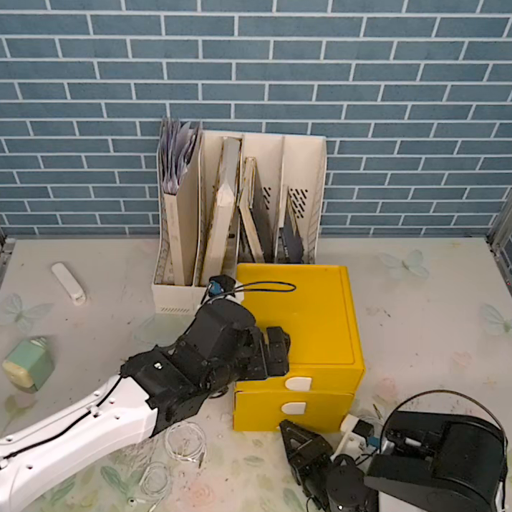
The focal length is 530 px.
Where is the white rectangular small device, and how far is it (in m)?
(76, 295), 1.095 m
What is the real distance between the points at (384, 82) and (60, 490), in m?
0.921
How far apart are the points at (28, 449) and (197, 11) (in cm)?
73.7
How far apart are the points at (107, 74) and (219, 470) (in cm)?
73.2
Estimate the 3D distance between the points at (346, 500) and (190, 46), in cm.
77.1
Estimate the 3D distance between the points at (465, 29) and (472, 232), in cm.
52.0
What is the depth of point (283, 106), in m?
1.018
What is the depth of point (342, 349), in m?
0.780
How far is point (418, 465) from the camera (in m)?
0.538
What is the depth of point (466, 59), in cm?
94.7
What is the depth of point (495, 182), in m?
1.157
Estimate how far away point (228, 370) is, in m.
0.663
